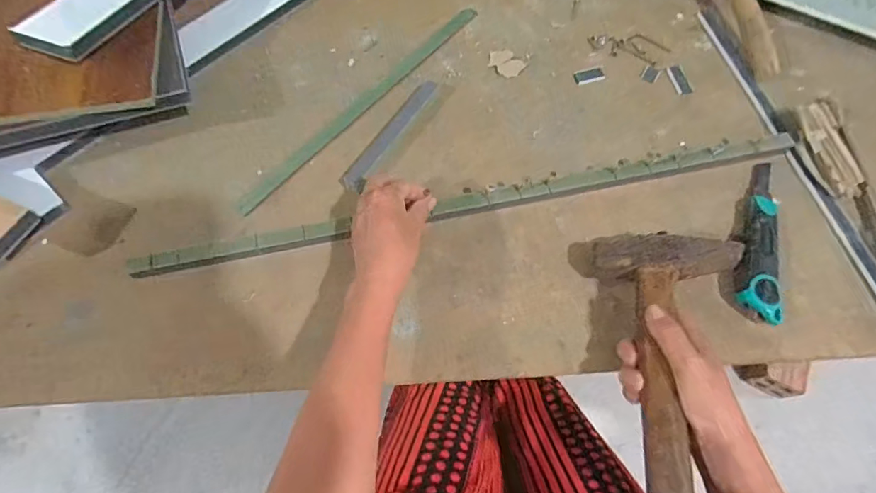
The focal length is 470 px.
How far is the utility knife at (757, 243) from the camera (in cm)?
47.2
